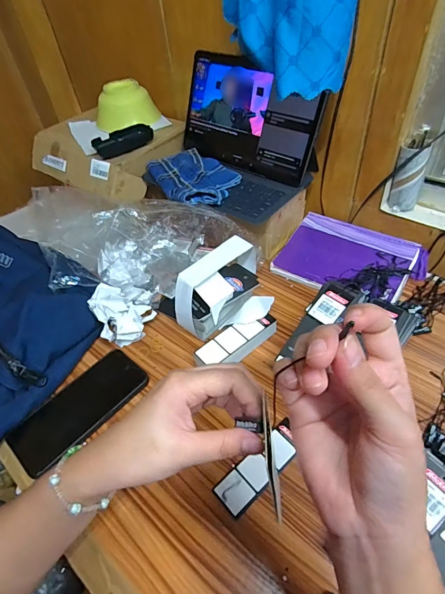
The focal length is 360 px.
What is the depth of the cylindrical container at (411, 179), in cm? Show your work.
Endpoints: (416, 151), (399, 212)
True size ≈ 10.0 cm
Size in the image = sqrt((416 - 399)^2 + (212 - 151)^2) = 63 px
Depth = focal length * true size / size in the image = 360 * 10.0 / 63 = 57.1 cm
